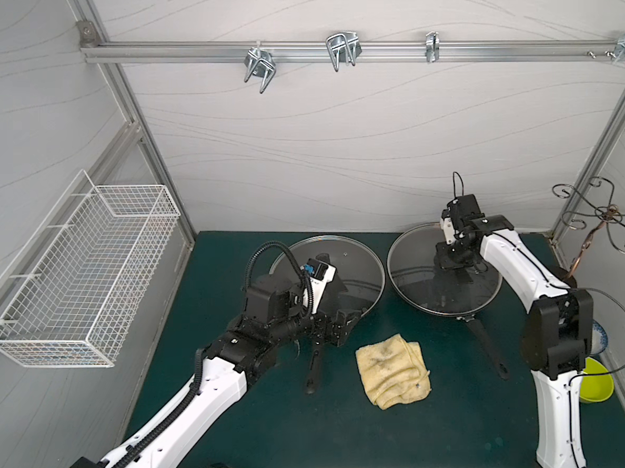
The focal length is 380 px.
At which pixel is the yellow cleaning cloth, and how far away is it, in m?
(393, 371), 0.923 m
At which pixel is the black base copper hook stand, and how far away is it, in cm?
(603, 211), 84.4 cm
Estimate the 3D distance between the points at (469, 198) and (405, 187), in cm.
37.2
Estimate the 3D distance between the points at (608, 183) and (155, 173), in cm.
114.8
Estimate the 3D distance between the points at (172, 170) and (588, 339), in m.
1.08
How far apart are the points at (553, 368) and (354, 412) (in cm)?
45.6
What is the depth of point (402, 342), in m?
0.97
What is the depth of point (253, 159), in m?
1.05
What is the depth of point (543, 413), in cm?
65.2
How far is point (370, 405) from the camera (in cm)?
87.9
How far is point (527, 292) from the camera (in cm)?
62.0
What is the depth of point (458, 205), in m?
0.82
